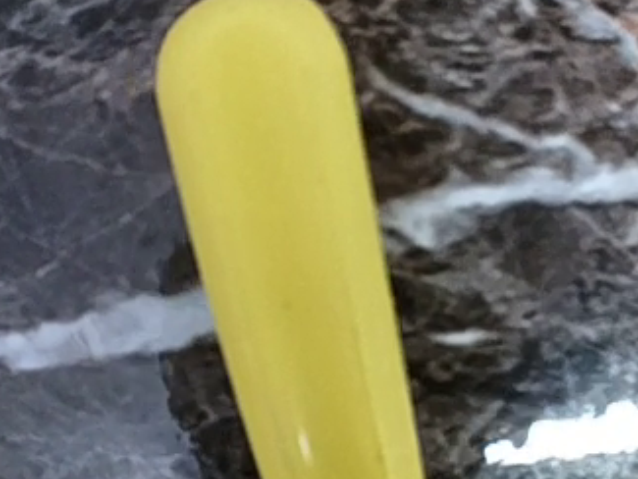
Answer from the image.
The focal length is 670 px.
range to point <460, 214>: 7 cm
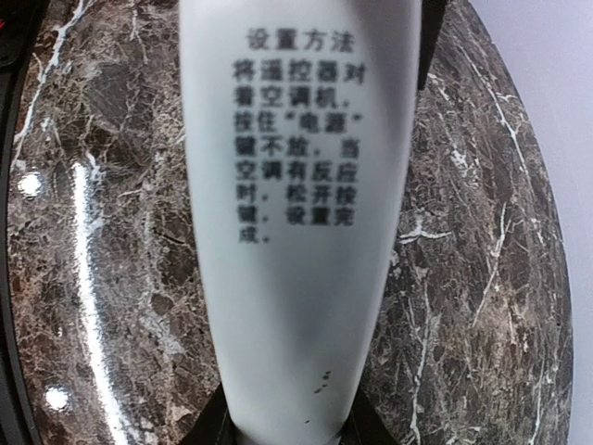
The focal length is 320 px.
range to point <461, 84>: 37 cm
